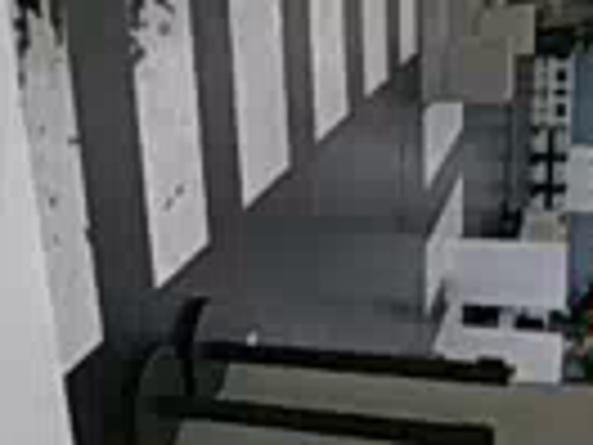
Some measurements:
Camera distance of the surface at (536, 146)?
50.2 ft

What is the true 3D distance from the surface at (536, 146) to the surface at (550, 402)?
41.6 ft

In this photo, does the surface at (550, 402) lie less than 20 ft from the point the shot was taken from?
yes

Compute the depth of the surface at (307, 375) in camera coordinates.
10.9 ft

